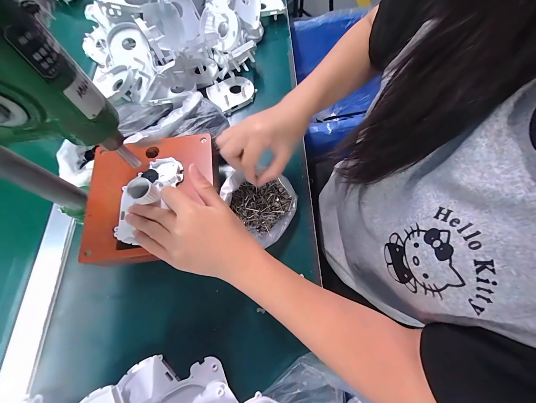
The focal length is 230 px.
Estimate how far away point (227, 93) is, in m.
0.40
